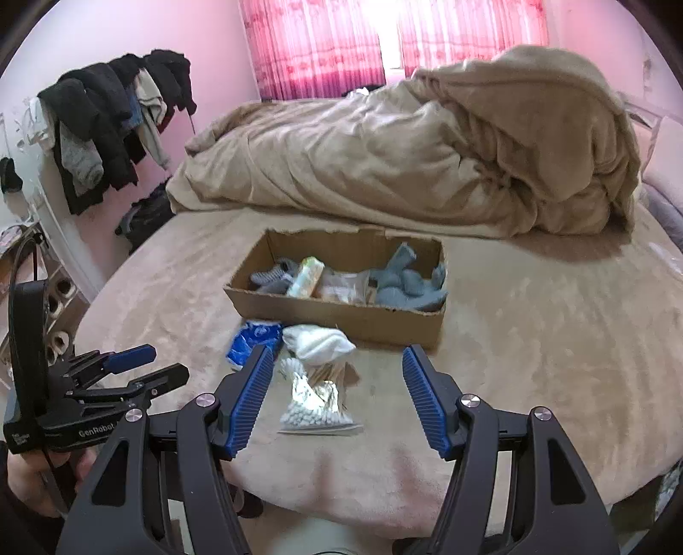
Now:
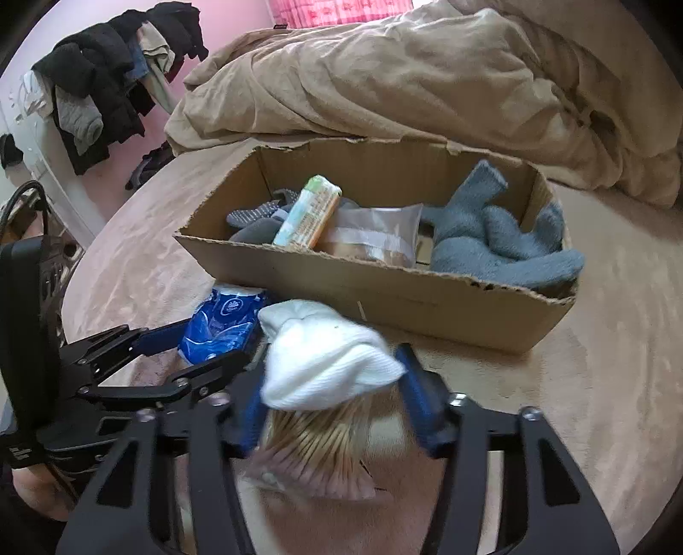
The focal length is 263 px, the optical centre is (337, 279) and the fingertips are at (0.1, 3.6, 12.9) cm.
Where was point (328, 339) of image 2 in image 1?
[321, 333]
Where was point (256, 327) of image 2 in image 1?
[279, 341]
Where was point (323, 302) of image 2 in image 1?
[316, 324]
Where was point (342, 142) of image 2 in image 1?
[323, 232]
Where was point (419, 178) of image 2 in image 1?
[369, 253]
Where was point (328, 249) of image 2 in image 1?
[318, 297]
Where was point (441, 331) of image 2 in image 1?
[375, 335]
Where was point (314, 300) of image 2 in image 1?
[311, 323]
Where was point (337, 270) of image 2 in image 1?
[324, 307]
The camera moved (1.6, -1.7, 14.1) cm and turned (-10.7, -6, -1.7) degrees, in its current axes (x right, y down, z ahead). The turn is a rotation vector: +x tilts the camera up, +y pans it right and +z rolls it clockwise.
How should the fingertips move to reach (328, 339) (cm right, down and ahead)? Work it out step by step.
Match in image 1: (321, 333)
Lens distortion: small
Corrected for the turn = (321, 333) rotated by (10.7, 6, 1.7) degrees = (348, 283)
Shift in y = 283 - 339 = -56 px
Pixels from centre = 283 - 279 = 4 px
Depth = (focal length × move down - pixels from centre × move ahead) / shift = (263 × (-1.7) - 4 × 14.1) / (-56) = (-447.1 - 56.4) / (-56) = -503.5 / (-56) = 9.0 cm
Right of the camera = (x - centre x) × depth / focal length = (328 - 337) × 9.0 / 263 = -0.3 cm
Down from the camera = (y - centre y) × depth / focal length = (339 - 279) × 9.0 / 263 = 2.1 cm
From the fingertips = (right, down, depth) - fingertips = (-0.3, 2.1, 9.0) - (0.1, 3.6, 12.9) = (-0.4, -1.5, -3.9) cm
Between the fingers? no
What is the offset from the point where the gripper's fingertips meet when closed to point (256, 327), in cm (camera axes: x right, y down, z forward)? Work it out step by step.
Match in image 1: (279, 341)
Lens distortion: small
Corrected for the turn = (279, 341) rotated by (10.7, 6, 1.7) degrees = (307, 289)
Shift in x = 307 - 256 = 51 px
Pixels from centre = 307 - 337 = -30 px
Depth = (focal length × move right - pixels from centre × move ahead) / shift = (263 × 1.6 - (-30) × 14.1) / 51 = (420.8 - (-423)) / 51 = 843.8 / 51 = 16.5 cm
Right of the camera ≈ -5.3 cm
Down from the camera ≈ 3.1 cm
From the fingertips = (right, down, depth) - fingertips = (-5.3, 3.1, 16.5) - (0.1, 3.6, 12.9) = (-5.4, -0.5, 3.6) cm
Between the fingers? no
